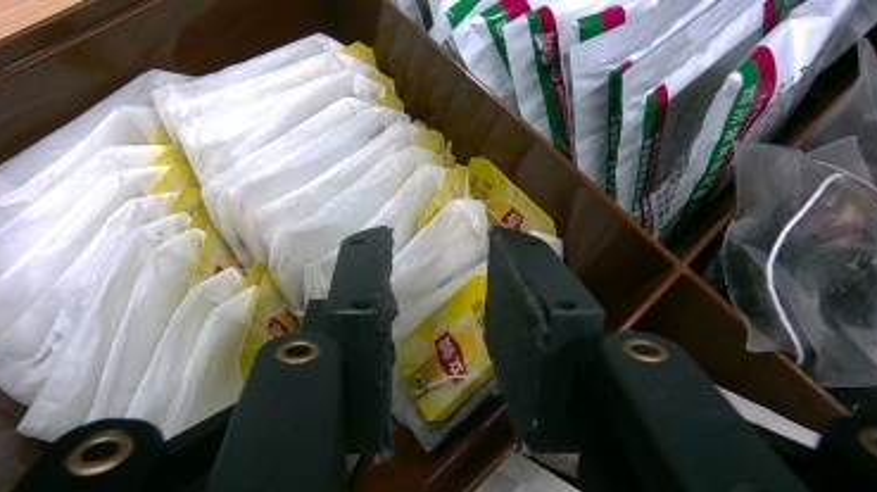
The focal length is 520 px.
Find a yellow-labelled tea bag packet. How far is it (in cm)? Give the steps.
Location: (443, 362)
Opposite edges: (429, 318), (487, 381)
Apparent span = √((487 − 429)² + (381 − 318)²) = 86 px
True span ≈ 2.1 cm
Depth = focal length × true span ÷ apparent span = 520 × 2.1 ÷ 86 = 12.7 cm
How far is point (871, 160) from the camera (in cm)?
11.5
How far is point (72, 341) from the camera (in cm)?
10.6
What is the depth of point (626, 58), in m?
0.119
